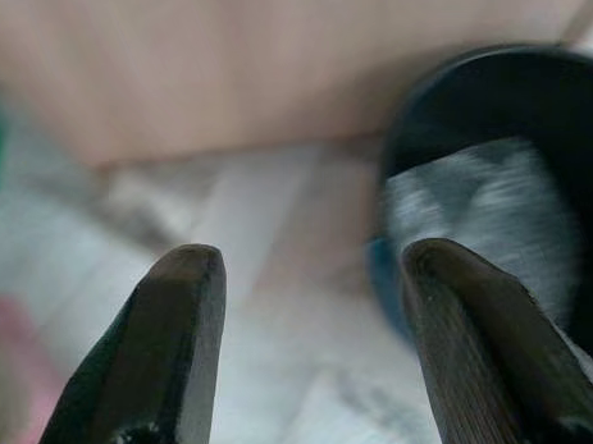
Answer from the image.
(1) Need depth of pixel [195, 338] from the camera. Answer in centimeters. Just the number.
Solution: 6.6
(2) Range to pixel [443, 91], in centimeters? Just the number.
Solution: 46.4
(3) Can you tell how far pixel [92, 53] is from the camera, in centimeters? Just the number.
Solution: 44.9
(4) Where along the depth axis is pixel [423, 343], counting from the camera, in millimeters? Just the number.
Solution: 94
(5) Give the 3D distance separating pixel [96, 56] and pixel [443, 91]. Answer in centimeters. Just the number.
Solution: 30.8
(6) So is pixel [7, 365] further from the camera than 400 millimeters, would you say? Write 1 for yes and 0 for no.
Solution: 1
